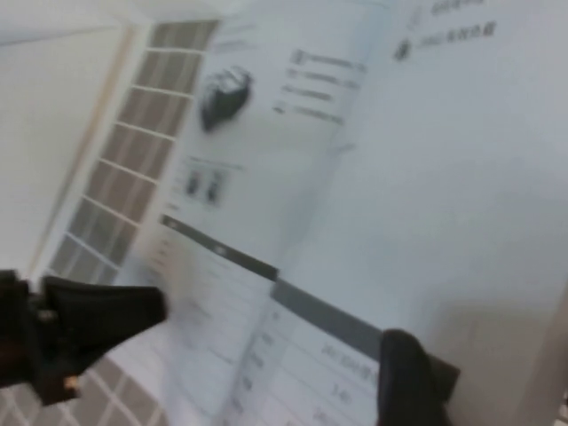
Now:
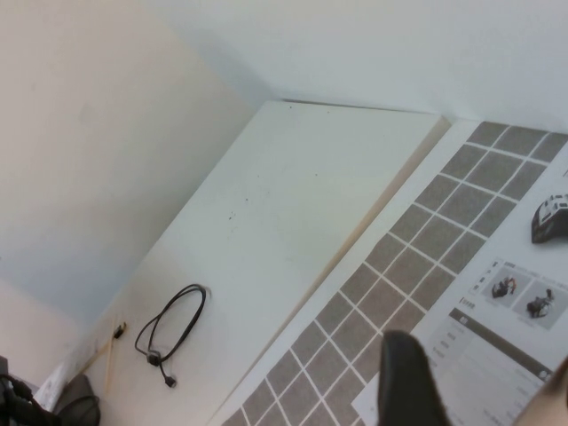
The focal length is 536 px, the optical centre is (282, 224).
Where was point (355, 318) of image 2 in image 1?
[85, 255]
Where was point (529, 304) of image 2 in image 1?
[208, 191]
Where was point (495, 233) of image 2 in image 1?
[181, 132]
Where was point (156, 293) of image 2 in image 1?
out of view
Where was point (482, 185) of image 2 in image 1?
[163, 88]
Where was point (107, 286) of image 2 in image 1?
out of view
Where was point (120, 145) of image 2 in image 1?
out of view
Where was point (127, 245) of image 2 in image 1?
out of view
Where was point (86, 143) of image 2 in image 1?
out of view
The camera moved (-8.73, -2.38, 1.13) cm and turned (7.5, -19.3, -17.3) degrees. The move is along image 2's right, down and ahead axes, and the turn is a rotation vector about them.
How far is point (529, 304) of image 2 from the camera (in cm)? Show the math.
Match in image 1: (208, 191)
Lens distortion: small
With the camera's turn undone = (208, 191) rotated by (-7.5, 19.3, 17.3) degrees = (391, 268)
Disparity in x = 391 − 529 = -138 px
Pixels from centre = 391 − 282 = 109 px
Depth = (focal length × move right − pixels from centre × move ahead) ÷ disparity = (536 × (-8.73) − 109 × 1.13) ÷ (-138) = (-4679.28 − 123.17) ÷ (-138) = -4802.45 ÷ (-138) = 34.8 cm
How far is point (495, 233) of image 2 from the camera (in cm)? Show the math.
Match in image 1: (181, 132)
Lens distortion: small
With the camera's turn undone = (181, 132) rotated by (-7.5, 19.3, 17.3) degrees = (382, 204)
Disparity in x = 382 − 495 = -113 px
Pixels from centre = 382 − 282 = 100 px
Depth = (focal length × move right − pixels from centre × move ahead) ÷ disparity = (536 × (-8.73) − 100 × 1.13) ÷ (-113) = (-4679.28 − 113) ÷ (-113) = -4792.28 ÷ (-113) = 42.4 cm
